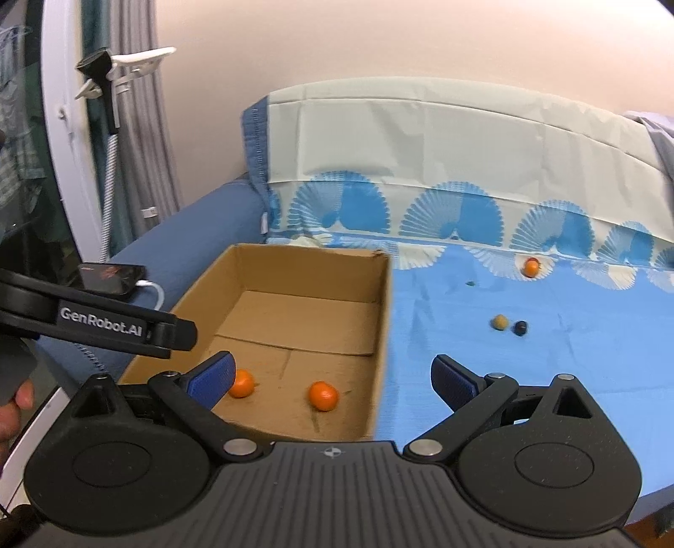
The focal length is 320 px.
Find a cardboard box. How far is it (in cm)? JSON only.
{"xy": [298, 316], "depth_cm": 53.9}
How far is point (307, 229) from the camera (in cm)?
81.8
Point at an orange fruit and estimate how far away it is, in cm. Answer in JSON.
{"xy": [324, 396], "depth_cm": 36.2}
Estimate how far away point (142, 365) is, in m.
0.32
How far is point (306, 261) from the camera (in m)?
0.54
